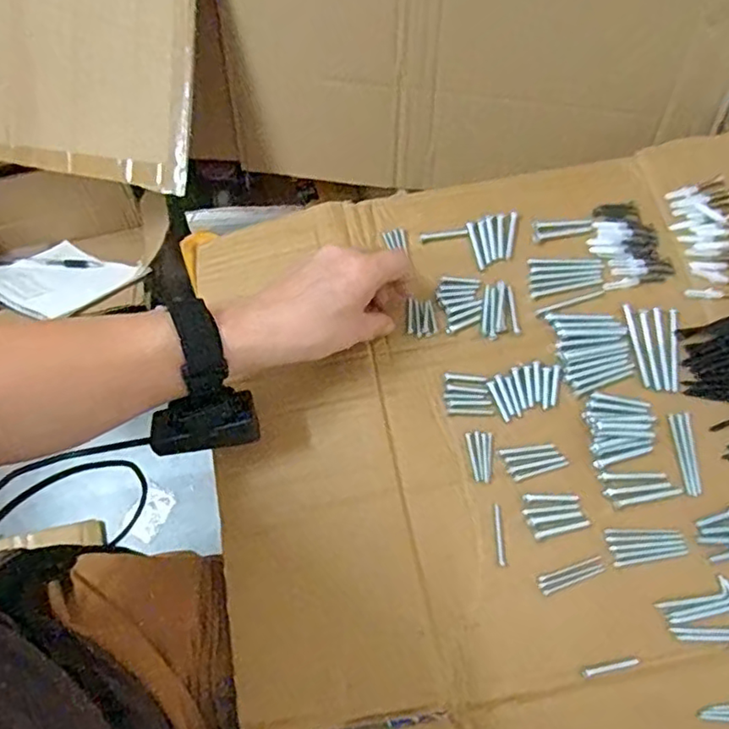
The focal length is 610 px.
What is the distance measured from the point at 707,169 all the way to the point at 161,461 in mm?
790

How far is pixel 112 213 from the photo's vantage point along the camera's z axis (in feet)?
2.83

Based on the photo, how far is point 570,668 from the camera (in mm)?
398

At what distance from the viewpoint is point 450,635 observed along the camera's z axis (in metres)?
0.41

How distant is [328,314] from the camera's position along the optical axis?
0.40 metres

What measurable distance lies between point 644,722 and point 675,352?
0.849 ft

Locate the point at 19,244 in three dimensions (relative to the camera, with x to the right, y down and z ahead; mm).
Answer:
(-482, -168, 847)

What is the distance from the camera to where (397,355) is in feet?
1.54

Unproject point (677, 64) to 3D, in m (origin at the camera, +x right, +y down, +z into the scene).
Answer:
(0.305, -0.292, 0.589)

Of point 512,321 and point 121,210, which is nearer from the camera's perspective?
point 512,321

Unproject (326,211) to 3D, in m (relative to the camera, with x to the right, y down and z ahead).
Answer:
(-0.033, -0.132, 0.520)

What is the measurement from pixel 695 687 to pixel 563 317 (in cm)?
26.7

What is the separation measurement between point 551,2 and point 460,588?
544 mm

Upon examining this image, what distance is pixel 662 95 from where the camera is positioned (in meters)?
0.61

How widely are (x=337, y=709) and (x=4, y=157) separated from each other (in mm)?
685

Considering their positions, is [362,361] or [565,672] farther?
[362,361]

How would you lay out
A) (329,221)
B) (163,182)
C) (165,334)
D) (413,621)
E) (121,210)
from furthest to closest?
(121,210) > (163,182) > (329,221) > (413,621) > (165,334)

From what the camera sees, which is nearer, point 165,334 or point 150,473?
point 165,334

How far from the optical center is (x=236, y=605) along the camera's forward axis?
1.407ft

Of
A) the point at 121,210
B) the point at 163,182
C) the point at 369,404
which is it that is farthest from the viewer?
the point at 121,210

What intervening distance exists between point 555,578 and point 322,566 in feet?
0.53

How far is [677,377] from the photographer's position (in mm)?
461

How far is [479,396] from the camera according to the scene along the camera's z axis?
18.05 inches
